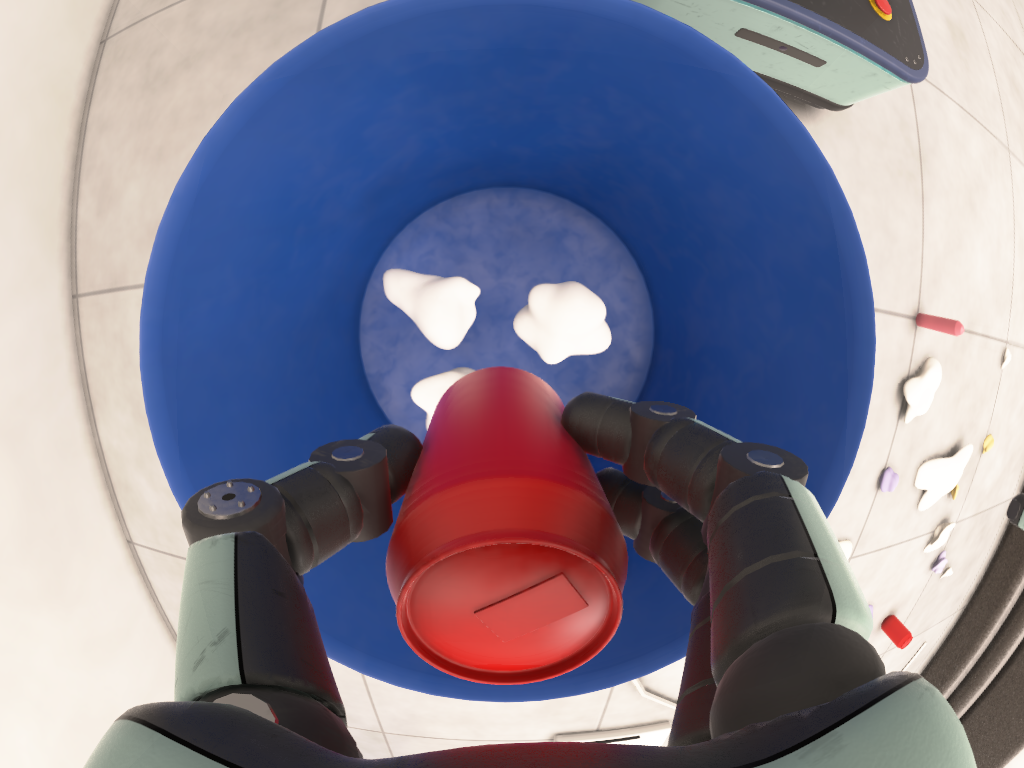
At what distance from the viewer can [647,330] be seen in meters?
0.606

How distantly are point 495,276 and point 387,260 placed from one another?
0.156 metres

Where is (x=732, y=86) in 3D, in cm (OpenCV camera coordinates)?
(15.9, -21.4, 22.7)

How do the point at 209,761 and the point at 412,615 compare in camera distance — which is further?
the point at 412,615

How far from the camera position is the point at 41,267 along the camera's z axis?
0.451 meters

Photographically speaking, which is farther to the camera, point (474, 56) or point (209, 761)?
point (474, 56)

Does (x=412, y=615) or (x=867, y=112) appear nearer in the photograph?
(x=412, y=615)

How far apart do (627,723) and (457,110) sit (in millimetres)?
1378

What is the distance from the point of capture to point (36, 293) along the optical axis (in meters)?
0.448

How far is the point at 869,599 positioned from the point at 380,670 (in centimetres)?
133.8

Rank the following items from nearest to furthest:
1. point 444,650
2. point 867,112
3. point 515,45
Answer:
point 444,650, point 515,45, point 867,112

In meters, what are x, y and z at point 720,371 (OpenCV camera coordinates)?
(0.249, -0.015, 0.469)

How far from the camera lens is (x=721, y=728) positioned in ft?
0.118

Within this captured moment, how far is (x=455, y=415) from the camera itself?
0.145 meters

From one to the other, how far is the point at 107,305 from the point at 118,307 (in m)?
0.040

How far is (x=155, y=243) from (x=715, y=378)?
57.4 cm

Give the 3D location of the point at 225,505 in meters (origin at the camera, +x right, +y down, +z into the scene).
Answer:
(-0.065, 0.028, 0.079)

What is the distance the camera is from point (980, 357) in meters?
0.650

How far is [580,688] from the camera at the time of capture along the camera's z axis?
34.8 centimetres

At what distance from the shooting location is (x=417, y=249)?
57.2 cm

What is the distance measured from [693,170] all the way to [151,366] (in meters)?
0.507

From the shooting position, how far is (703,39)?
200mm

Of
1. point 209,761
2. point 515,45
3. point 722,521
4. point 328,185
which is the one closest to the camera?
point 209,761
